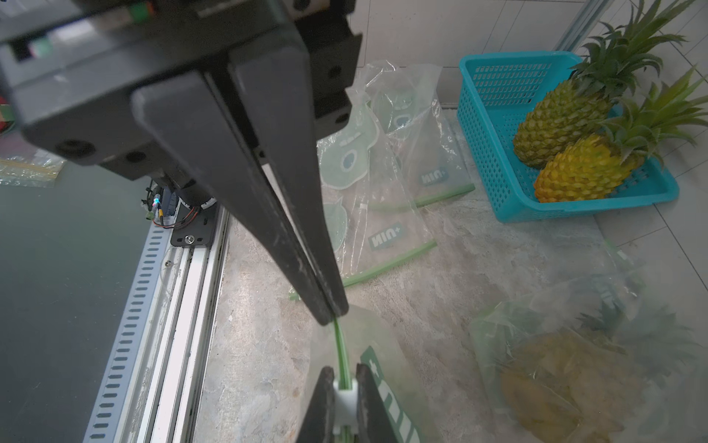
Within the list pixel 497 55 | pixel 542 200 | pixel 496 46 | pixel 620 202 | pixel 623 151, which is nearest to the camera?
pixel 623 151

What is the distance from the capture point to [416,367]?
379 mm

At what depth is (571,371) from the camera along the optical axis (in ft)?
0.928

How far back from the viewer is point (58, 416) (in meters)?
0.347

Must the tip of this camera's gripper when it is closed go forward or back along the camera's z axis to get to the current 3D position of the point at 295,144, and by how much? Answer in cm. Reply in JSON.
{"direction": "back", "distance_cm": 2.0}

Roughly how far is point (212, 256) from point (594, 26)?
2.685 feet

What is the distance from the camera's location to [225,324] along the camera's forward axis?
0.403 m

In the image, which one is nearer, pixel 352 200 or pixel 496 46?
pixel 352 200

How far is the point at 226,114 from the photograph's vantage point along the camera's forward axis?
6.8 cm

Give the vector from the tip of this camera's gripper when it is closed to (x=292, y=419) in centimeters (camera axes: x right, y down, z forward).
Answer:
(-7.2, 19.1, 25.5)

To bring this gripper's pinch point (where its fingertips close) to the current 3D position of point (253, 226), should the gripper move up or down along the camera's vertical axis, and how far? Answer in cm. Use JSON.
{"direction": "up", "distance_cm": 5.3}

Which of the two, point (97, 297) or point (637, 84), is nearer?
point (637, 84)

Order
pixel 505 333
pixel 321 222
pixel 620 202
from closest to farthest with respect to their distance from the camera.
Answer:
pixel 321 222 → pixel 505 333 → pixel 620 202

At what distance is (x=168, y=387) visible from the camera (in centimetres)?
36.3

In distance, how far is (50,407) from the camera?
35.2cm

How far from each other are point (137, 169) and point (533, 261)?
0.562 metres

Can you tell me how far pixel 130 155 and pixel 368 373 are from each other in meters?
0.109

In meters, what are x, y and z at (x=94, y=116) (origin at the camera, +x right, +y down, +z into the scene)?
(-0.060, -0.027, 0.060)

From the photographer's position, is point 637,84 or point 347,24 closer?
point 347,24

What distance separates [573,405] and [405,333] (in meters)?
0.201

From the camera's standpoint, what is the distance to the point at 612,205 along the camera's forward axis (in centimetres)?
37.0

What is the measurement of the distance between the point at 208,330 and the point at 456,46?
2.423 ft

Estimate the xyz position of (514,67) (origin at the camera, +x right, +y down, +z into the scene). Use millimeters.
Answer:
(364, -332, 526)

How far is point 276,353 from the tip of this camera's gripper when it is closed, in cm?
33.0

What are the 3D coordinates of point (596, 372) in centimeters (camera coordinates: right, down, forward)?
(28.4, 14.2, 27.7)

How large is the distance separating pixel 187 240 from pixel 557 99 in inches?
27.03

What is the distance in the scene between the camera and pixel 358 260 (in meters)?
0.440
